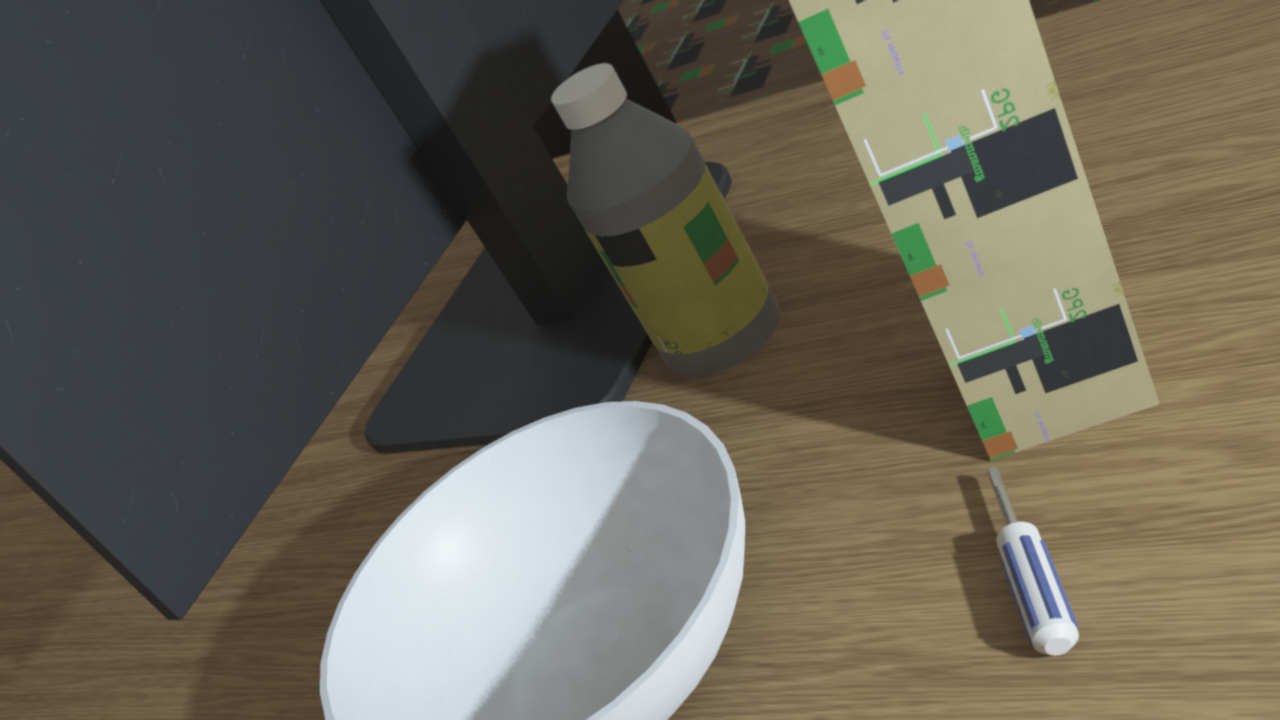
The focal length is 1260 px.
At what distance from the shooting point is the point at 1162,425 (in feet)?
1.45

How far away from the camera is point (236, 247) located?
52.6cm

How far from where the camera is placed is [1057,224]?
406 millimetres

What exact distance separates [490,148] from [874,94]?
0.29m

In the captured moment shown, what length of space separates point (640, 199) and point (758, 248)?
0.14 metres

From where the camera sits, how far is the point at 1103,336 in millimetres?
432

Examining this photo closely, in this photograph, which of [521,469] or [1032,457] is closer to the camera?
[1032,457]

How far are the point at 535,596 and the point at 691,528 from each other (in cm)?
7.7

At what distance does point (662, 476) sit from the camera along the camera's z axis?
0.50 metres

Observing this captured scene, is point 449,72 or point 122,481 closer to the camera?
point 122,481

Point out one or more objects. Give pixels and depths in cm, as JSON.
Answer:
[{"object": "monitor", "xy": [278, 250], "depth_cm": 54.5}, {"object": "bowl", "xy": [548, 578], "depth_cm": 52.1}]

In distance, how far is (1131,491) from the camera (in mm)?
427

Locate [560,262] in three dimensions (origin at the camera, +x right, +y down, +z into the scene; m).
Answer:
(-0.042, -0.052, 0.668)

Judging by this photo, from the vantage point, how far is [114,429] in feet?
1.54

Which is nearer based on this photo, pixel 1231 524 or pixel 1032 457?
pixel 1231 524

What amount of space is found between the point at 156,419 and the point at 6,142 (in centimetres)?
11.4

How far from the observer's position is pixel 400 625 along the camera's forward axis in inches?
19.70

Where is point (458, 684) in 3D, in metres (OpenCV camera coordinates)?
(-0.071, 0.127, 0.492)
